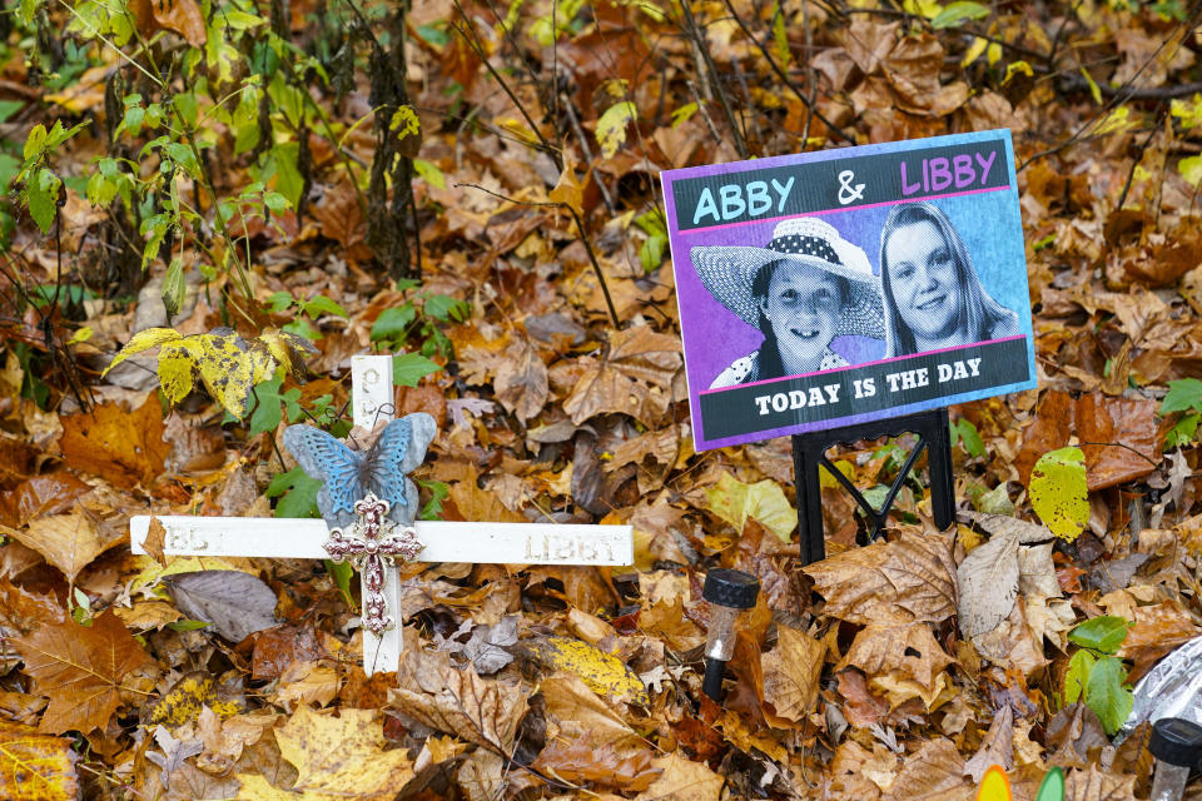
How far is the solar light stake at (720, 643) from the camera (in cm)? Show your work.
Edge pixels: (740, 570), (706, 694)
Physical span ~ 28.4 cm
Apparent span = sqrt((740 - 706)**2 + (694 - 570)**2) = 129 px
Focal length ~ 960 px
Depth = focal length * physical span / apparent span = 960 * 28.4 / 129 = 211.3 cm
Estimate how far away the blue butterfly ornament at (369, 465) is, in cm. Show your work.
Edge pixels: (283, 436), (435, 436)
Physical span ~ 33.1 cm
Apparent span = 435 - 283 = 152 px
Depth = focal length * physical span / apparent span = 960 * 33.1 / 152 = 209.1 cm
